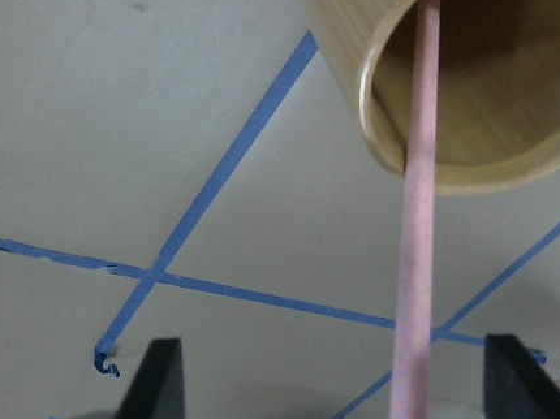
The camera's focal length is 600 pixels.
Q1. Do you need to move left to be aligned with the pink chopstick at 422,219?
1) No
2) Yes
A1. 1)

